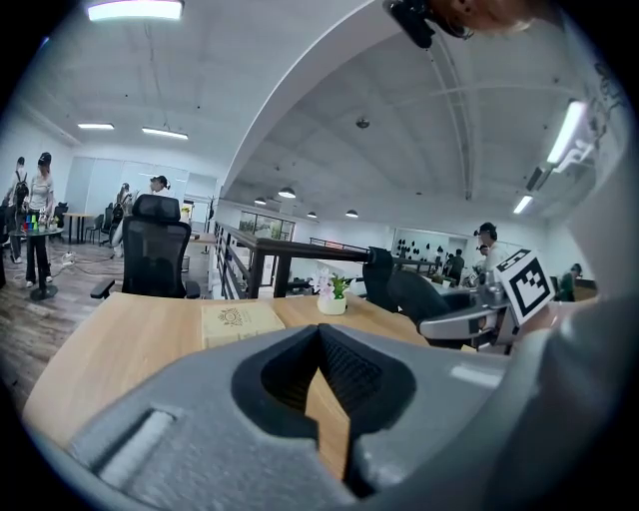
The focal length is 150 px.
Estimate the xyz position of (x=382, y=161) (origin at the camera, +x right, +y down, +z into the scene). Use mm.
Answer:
(1834, -2593, 3754)

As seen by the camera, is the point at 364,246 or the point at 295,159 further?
the point at 364,246

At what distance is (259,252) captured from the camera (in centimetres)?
67.6

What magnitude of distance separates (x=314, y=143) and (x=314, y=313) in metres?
4.251

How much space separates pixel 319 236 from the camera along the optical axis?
7.071m

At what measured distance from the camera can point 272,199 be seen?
6385 mm

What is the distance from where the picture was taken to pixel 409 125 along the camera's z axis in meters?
2.206

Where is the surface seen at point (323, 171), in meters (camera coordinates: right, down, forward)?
(0.177, -2.813, 4.902)

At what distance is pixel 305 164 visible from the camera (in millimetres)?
4566

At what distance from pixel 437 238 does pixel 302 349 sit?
723.0 cm

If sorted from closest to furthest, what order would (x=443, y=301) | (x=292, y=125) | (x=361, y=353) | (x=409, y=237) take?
1. (x=361, y=353)
2. (x=443, y=301)
3. (x=292, y=125)
4. (x=409, y=237)

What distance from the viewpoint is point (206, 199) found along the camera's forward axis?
381.4 cm

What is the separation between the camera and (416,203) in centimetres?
528.8

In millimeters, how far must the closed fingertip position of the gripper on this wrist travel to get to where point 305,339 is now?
31

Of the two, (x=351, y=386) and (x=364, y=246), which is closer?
(x=351, y=386)

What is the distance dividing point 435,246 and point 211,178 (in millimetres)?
8518

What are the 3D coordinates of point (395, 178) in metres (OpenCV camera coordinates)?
(2.609, -2.489, 4.492)

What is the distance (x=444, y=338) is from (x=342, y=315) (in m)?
0.534

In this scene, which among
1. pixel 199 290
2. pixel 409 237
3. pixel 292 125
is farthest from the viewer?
pixel 409 237

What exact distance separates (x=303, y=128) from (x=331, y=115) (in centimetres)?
80.8

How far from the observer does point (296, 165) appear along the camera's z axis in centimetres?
464.9

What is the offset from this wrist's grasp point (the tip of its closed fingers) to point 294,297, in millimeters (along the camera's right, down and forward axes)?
(-131, 178, 612)

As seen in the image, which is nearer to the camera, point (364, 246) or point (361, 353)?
point (361, 353)

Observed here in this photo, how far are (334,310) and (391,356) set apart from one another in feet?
1.963

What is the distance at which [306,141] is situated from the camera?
134.84 inches

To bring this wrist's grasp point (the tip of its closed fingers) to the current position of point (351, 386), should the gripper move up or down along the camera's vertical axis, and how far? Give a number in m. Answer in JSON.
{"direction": "down", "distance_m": 0.019}

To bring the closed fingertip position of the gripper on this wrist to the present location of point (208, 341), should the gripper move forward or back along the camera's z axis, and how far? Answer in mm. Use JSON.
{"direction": "forward", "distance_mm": 167}
